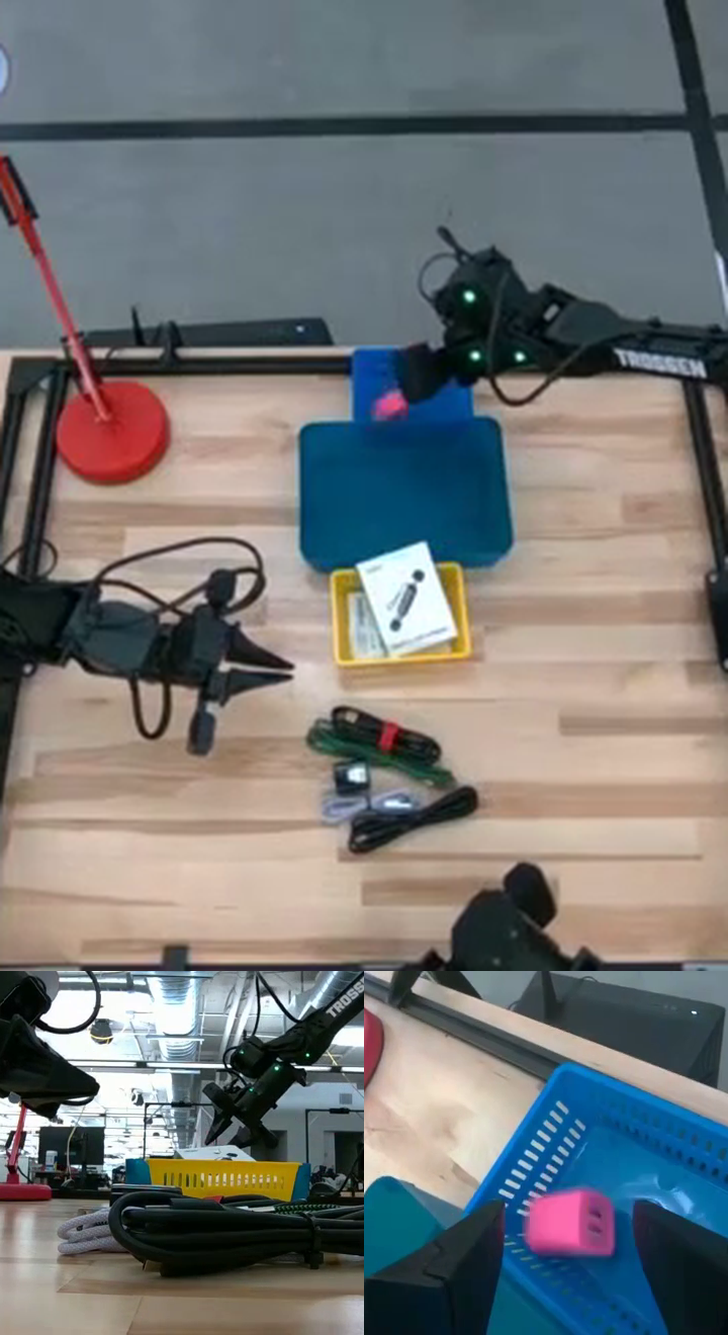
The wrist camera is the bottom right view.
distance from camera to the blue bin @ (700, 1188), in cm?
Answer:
around 19.7 centimeters
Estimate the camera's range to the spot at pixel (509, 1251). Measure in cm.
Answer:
around 17.8 centimeters
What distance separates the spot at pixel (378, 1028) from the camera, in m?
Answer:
around 0.380 meters
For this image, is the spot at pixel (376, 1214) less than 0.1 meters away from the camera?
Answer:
no
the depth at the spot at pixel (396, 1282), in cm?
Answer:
around 4.1 centimeters
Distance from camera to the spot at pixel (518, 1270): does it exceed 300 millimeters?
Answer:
no
